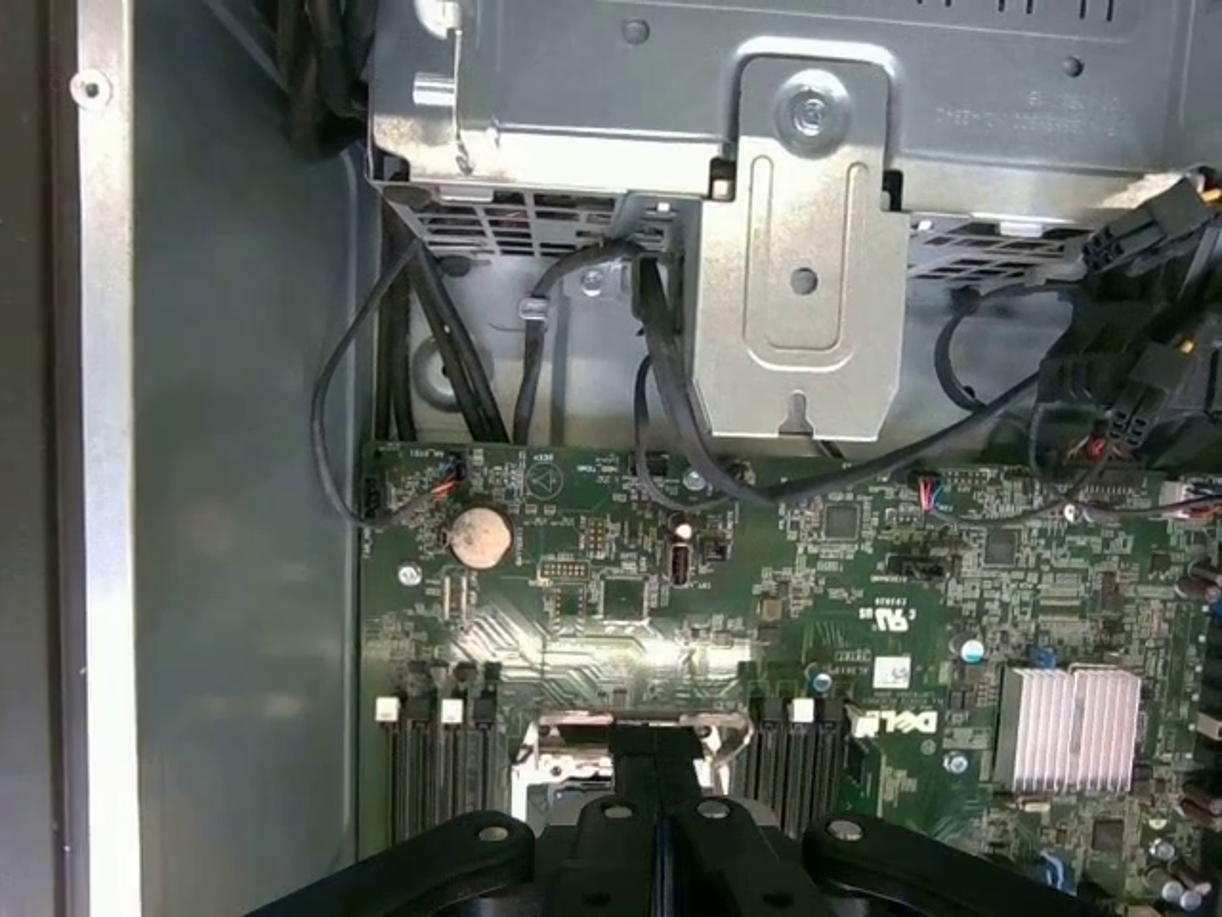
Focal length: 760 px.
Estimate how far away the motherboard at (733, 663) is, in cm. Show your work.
Physical span ≈ 30.8 cm
Endpoints: (362, 637), (1207, 697)
Apparent span = √((1207 − 362)² + (697 − 637)²) = 847 px
Distance from the camera = focal length × physical span / apparent span = 760 × 30.8 / 847 = 27.6 cm
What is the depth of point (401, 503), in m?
0.254
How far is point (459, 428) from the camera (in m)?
0.270
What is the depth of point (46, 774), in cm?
10.3
